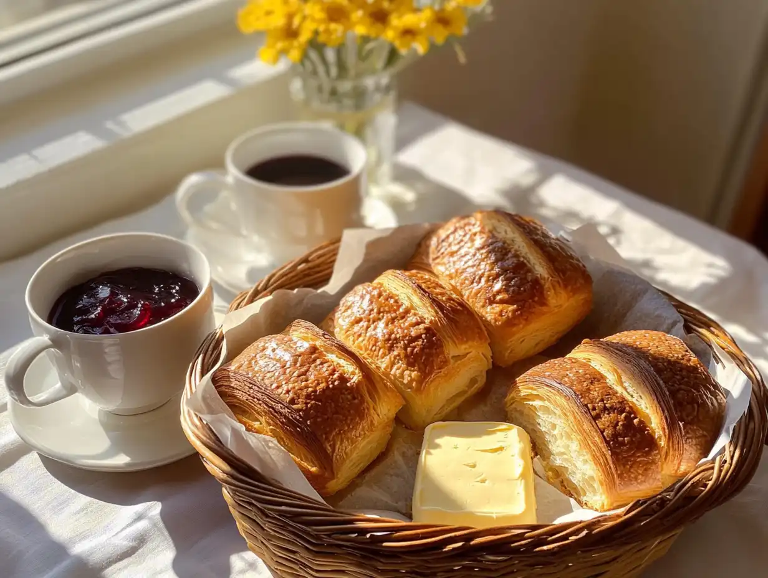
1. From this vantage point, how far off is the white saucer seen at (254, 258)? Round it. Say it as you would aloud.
Seventy-five centimetres
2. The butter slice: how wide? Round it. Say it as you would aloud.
Five centimetres
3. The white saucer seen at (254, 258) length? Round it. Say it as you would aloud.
Twelve centimetres
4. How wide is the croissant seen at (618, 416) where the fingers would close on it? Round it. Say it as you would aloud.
Ten centimetres
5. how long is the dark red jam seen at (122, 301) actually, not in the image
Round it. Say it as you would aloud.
Eight centimetres
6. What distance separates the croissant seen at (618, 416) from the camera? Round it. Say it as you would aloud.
Fifty-six centimetres
